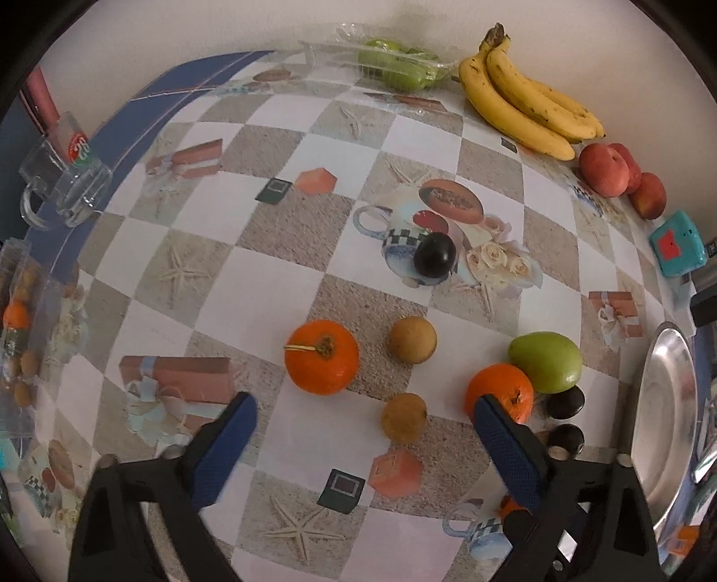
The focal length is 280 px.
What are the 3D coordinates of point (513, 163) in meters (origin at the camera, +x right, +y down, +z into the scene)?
(0.150, -0.151, 0.214)

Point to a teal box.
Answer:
(676, 246)

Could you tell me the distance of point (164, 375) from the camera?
5.38 inches

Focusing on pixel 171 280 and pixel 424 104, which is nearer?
pixel 171 280

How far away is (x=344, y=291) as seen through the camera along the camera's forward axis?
6.45 inches

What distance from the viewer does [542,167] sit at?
8.70 inches

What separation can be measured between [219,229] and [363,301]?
11.4 cm

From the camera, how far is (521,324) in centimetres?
16.8

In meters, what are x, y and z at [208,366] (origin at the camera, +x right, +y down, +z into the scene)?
(-0.091, 0.030, 0.142)

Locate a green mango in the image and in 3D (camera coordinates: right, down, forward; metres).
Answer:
(545,361), at (0.101, 0.026, 0.128)

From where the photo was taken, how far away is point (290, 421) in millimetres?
138

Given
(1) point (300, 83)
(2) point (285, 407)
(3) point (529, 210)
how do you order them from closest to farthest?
1. (2) point (285, 407)
2. (3) point (529, 210)
3. (1) point (300, 83)

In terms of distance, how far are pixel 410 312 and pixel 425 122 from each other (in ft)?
0.647

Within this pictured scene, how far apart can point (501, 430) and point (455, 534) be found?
10.2cm

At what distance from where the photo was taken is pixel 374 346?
15.5 centimetres

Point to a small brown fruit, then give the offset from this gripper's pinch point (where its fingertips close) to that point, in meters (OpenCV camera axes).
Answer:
[403, 417], offset (0.020, 0.015, -0.004)

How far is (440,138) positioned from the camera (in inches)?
8.35

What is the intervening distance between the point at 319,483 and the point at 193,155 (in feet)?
0.923

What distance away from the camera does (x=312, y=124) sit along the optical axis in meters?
0.203

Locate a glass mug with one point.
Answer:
[67, 188]
